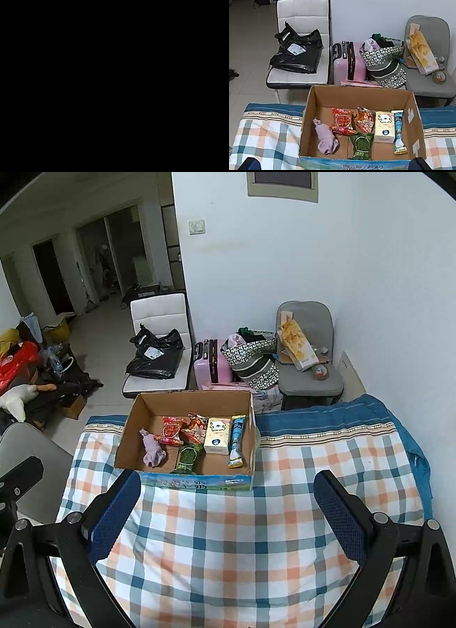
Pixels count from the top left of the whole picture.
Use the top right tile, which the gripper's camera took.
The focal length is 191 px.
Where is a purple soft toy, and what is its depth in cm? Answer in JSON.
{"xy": [326, 138], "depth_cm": 55.3}
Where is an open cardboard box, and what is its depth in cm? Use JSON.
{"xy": [417, 124], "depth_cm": 52.8}
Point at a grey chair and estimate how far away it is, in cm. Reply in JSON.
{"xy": [427, 87], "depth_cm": 117.6}
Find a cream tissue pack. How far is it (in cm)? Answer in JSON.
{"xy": [384, 131], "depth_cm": 55.9}
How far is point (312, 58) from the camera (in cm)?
129.8
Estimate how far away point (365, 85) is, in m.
1.285
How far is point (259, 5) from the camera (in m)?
3.277
